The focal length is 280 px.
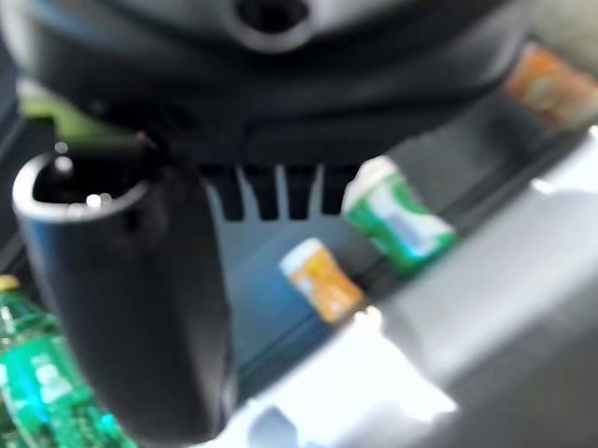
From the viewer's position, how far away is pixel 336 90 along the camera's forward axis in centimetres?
4.7

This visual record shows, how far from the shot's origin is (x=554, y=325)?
97mm

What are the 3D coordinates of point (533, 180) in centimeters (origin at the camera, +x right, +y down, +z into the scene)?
(9.9, -2.2, 11.8)

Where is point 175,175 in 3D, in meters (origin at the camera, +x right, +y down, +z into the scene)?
(-0.022, -0.011, 0.051)

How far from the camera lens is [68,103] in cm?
4.5

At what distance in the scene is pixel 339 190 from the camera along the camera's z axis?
0.415ft

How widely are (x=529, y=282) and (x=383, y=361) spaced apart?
64 millimetres

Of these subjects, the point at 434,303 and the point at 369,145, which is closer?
the point at 369,145

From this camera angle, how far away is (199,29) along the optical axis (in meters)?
0.040

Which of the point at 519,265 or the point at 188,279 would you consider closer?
the point at 188,279

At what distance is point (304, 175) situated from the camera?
11.0 cm

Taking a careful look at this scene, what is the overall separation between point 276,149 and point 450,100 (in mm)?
35

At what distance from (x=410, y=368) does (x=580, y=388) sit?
52mm

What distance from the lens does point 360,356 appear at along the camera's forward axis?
4.84 inches

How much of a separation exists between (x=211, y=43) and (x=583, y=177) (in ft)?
0.446

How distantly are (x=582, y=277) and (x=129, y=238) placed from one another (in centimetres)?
13.8

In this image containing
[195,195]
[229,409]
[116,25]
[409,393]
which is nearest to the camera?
[116,25]

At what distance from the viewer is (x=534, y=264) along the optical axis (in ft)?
0.353

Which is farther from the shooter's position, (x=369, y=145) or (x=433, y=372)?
(x=433, y=372)

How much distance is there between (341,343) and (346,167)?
0.258 ft

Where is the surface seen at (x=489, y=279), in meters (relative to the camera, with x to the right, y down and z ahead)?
(0.077, 0.019, 0.114)

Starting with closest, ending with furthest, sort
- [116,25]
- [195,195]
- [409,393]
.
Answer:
[116,25]
[195,195]
[409,393]

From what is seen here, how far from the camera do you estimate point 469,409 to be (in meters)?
0.100
